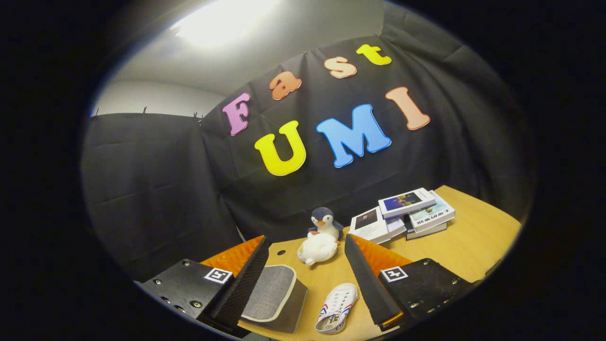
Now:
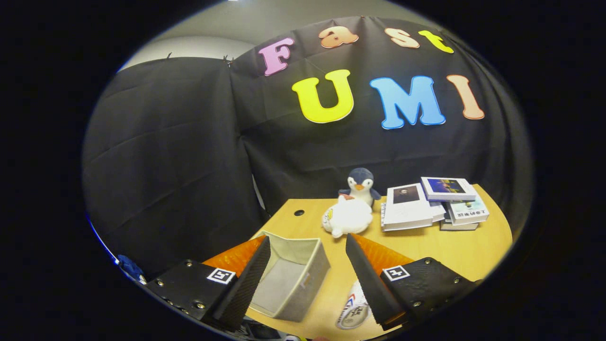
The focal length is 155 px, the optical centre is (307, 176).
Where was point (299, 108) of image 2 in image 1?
[263, 164]
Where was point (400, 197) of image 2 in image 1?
[361, 222]
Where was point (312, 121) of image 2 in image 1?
[275, 174]
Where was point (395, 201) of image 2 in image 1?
[356, 227]
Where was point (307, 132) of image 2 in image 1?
[274, 184]
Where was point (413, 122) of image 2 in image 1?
[361, 154]
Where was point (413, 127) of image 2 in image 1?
[362, 158]
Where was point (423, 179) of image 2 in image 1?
[380, 202]
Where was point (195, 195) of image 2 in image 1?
[190, 247]
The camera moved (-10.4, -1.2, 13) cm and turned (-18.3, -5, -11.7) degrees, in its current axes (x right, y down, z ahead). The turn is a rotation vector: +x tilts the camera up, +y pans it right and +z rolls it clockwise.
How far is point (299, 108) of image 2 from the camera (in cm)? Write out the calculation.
In image 1: (263, 164)
Lens distortion: too large to triangulate
Depth ≈ 79.3 cm
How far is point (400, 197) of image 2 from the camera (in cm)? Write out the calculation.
In image 1: (361, 222)
Lens distortion: too large to triangulate
Depth ≈ 54.1 cm
